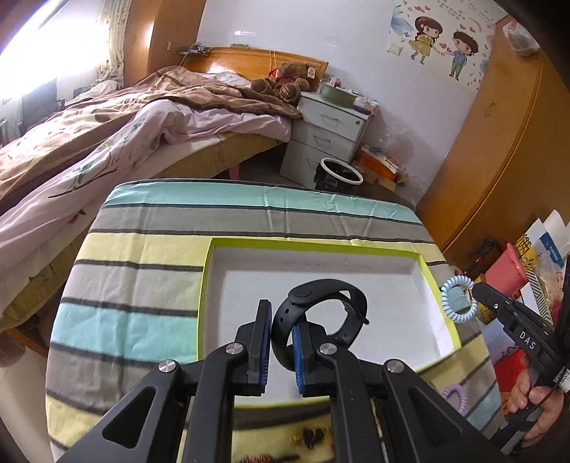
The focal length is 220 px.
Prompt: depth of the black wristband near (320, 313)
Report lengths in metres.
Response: About 0.210 metres from the camera.

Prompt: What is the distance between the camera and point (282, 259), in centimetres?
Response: Somewhere near 23.4 centimetres.

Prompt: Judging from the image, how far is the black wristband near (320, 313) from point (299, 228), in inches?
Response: 4.9 inches

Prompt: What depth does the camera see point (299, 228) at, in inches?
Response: 11.5 inches from the camera.

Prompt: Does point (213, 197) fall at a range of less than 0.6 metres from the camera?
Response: Yes.

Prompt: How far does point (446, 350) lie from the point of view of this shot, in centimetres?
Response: About 19.2 centimetres from the camera.

